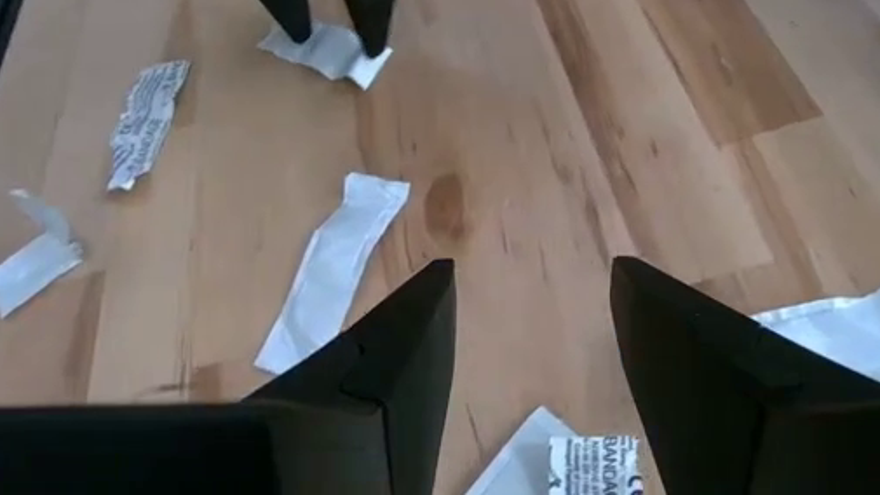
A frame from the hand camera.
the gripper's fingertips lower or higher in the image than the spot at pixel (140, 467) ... higher
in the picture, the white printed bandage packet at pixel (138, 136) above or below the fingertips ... above
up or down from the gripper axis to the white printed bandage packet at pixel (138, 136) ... down
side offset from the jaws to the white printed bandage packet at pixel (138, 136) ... 18.8 centimetres to the left
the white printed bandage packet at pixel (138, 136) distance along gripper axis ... 17.7 centimetres
